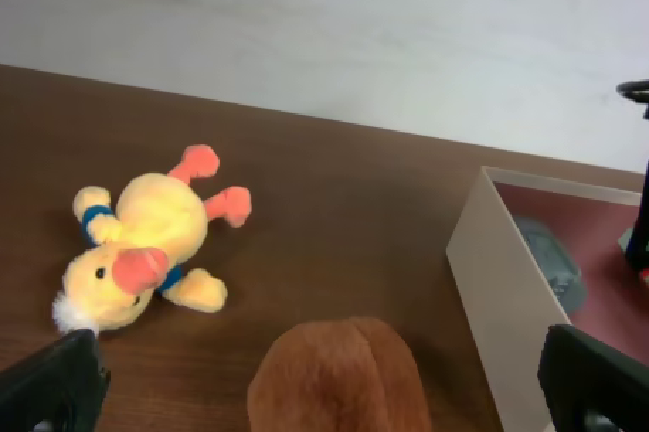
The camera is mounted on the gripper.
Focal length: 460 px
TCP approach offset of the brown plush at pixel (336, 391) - 62 millimeters.
